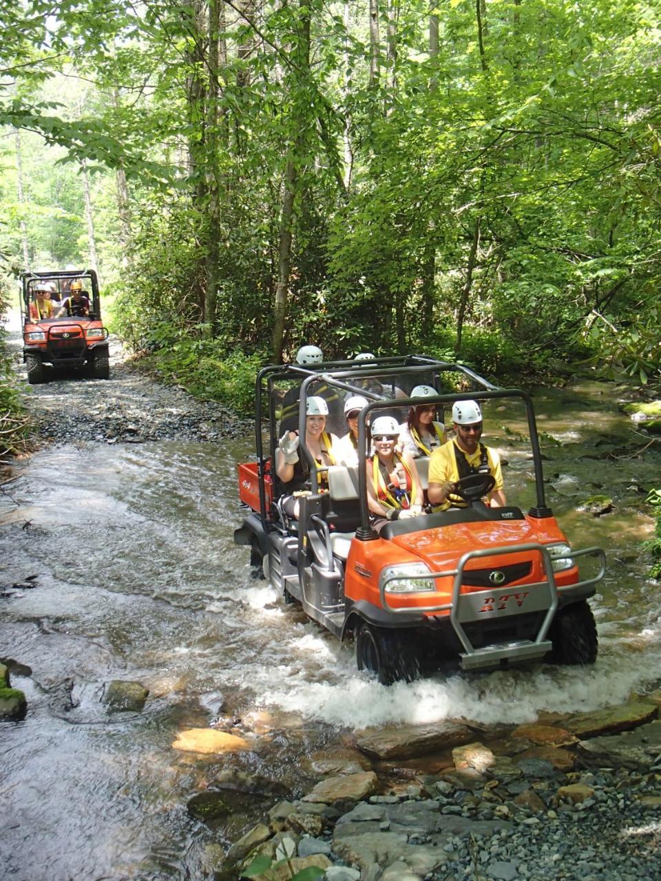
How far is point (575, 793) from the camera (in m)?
3.891
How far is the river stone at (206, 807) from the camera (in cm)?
409.4
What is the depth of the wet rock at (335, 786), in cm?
410.5
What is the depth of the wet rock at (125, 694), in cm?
530.9
